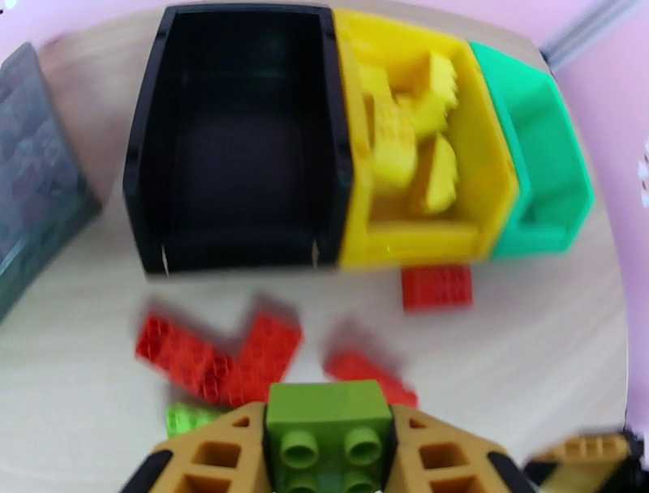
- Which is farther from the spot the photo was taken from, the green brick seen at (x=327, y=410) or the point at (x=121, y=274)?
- The point at (x=121, y=274).
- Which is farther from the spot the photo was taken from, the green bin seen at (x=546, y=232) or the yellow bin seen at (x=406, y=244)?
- The green bin.
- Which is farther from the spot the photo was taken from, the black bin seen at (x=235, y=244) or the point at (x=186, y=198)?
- The point at (x=186, y=198).
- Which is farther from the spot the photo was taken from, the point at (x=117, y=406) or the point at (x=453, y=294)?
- The point at (x=453, y=294).
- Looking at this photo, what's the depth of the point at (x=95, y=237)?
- 20.3 cm.
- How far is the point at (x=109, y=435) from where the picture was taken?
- 18.0 cm.
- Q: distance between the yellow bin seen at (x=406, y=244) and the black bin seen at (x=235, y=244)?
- 10.5 cm.
